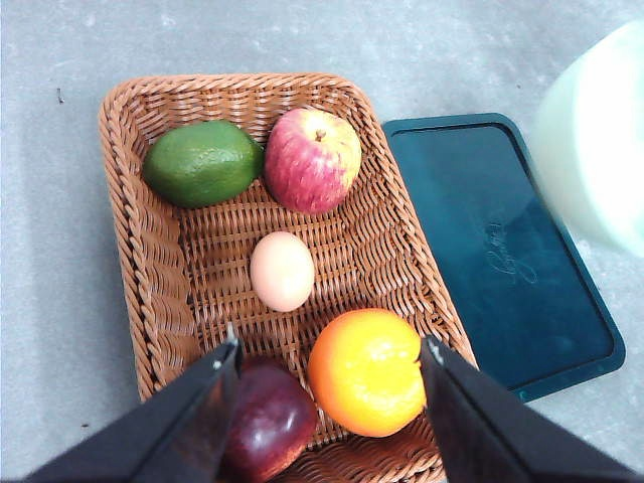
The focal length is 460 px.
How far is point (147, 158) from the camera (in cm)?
30.9
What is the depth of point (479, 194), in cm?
44.1
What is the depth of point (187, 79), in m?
0.330
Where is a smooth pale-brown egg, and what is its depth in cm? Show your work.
Pixel: (281, 271)
Edge pixels: (282, 231), (282, 312)
Size in pixels = 312 - 231 = 81 px
Actual size: about 5.7 cm
Distance = focal length * actual size / size in pixels = 460 * 5.7 / 81 = 32.4 cm
